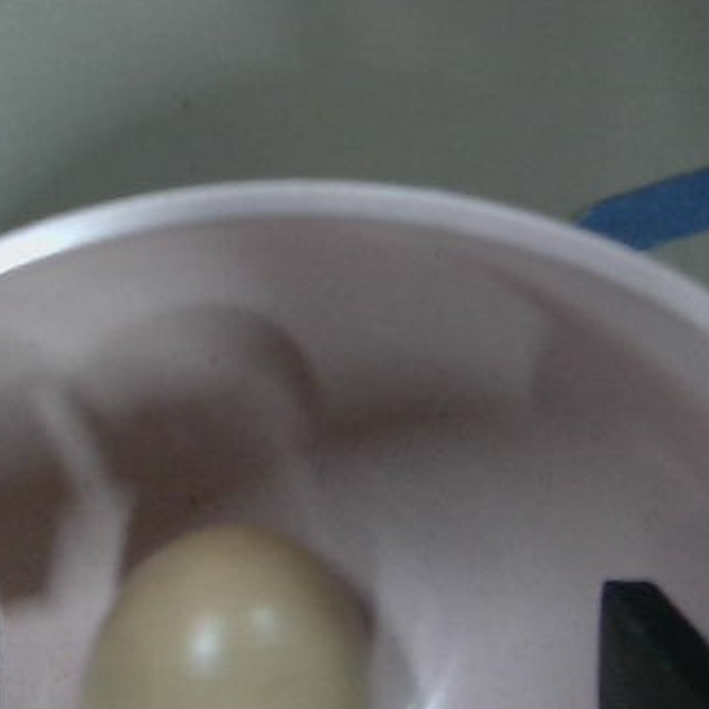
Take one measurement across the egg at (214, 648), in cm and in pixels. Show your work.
Real span ≈ 4.3 cm
Edge pixels: (95, 648), (370, 648)
Apparent span = 370 - 95 = 275 px
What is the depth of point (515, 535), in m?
0.16
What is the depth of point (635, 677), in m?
0.13
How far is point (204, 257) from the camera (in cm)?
14.4
